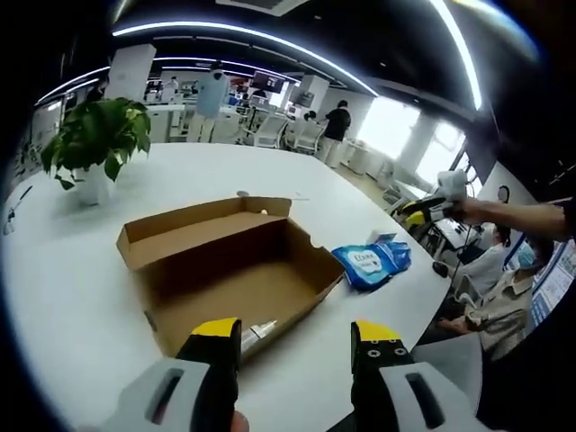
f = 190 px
The nearer to the camera, of the brown shoe box at (x=229, y=270) and the blue wipes pack at (x=371, y=263), is the brown shoe box.
The real-world distance between the surface at (x=430, y=283) and the brown shoe box at (x=229, y=270) is approximately 63 centimetres.
In camera coordinates, the surface at (x=386, y=85) has a depth of 319 centimetres.
In camera coordinates, the surface at (x=220, y=248) has a depth of 28 centimetres.
Taking the surface at (x=430, y=283) as the reference, the surface at (x=295, y=88) is farther away by 224 centimetres.
Between the blue wipes pack at (x=371, y=263) and the surface at (x=295, y=88), the distance is 362 centimetres.
From the viewpoint of this photo, the surface at (x=299, y=308) is 32 centimetres away.
Judging by eye, the surface at (x=422, y=348) is 29 centimetres from the camera.
